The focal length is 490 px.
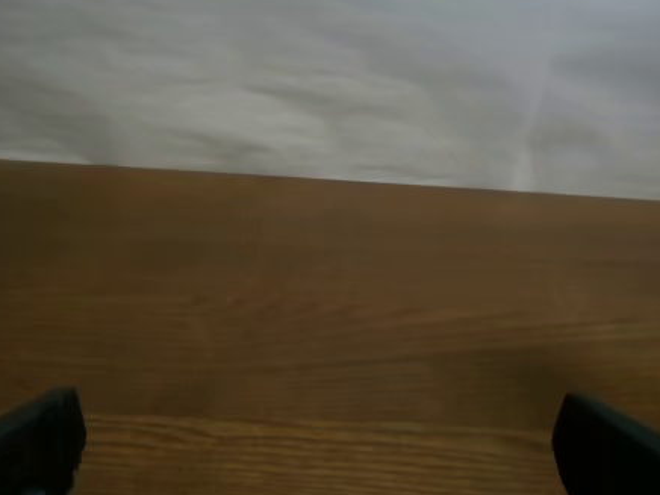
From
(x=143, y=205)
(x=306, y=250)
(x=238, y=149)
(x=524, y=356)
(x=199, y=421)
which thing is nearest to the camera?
(x=199, y=421)

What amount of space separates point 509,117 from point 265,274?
1.227 ft

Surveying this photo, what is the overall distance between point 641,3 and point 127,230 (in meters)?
0.607

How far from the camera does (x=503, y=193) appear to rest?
0.650 metres

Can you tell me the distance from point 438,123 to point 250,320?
36.5cm

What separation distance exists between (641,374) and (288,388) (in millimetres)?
264

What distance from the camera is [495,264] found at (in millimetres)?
495

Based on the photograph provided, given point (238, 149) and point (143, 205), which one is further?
point (238, 149)

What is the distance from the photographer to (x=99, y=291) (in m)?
0.405

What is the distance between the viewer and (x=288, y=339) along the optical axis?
375mm

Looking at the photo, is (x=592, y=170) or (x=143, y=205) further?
(x=592, y=170)

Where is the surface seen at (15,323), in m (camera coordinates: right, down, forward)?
(-0.240, 0.058, 0.364)

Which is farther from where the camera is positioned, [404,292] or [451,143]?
[451,143]

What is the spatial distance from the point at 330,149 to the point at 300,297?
266 millimetres

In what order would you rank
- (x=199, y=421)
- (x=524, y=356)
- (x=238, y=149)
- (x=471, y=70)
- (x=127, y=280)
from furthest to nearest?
(x=238, y=149) → (x=471, y=70) → (x=127, y=280) → (x=524, y=356) → (x=199, y=421)

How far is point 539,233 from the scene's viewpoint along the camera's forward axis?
0.558 metres

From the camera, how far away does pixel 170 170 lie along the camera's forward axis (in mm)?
629

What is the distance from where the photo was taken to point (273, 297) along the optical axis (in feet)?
1.375

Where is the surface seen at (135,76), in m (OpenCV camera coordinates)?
(-0.231, -0.203, 0.569)

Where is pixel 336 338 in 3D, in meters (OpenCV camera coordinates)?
(0.005, 0.070, 0.382)

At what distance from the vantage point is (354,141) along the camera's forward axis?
0.622m

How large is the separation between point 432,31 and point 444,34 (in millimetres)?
15

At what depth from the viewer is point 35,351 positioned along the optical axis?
34.0cm
